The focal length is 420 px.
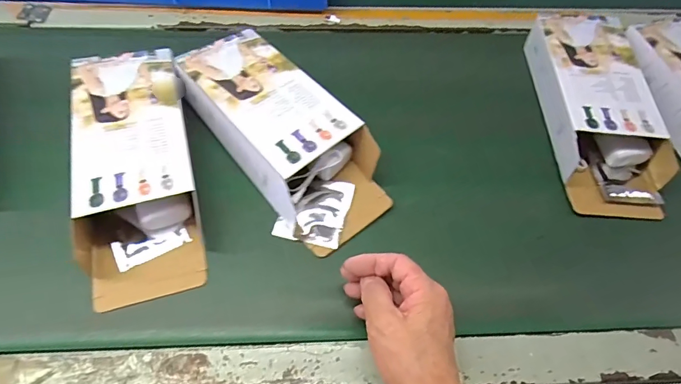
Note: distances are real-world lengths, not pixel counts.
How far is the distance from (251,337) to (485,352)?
0.628 feet

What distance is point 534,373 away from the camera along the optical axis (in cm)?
33.2

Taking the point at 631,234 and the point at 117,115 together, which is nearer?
the point at 117,115

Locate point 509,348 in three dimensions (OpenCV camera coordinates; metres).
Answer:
(0.138, 0.127, 0.339)

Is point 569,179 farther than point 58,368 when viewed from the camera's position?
Yes

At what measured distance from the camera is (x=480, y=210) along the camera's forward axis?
0.531m

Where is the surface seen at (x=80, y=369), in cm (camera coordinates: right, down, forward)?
(-20.2, 13.8, 32.7)

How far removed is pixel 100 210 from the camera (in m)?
0.349

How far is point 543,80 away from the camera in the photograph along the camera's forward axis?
48.2 centimetres

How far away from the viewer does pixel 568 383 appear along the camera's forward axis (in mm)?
330

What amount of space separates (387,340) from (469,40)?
42.3 centimetres

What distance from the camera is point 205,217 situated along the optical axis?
0.415m

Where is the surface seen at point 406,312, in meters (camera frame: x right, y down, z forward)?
(0.045, 0.083, 0.287)

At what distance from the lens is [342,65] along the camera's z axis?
0.562 m

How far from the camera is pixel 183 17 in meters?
0.554

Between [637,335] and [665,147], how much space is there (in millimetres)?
197

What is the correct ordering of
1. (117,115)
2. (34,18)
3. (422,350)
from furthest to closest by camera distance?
(34,18) > (117,115) > (422,350)

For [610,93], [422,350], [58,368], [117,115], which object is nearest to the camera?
[422,350]

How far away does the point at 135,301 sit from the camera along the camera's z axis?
36.4 centimetres

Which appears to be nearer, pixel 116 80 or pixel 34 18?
pixel 116 80

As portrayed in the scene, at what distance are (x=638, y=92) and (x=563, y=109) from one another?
0.088m

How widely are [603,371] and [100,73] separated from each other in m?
0.533

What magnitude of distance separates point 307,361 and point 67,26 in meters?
0.534
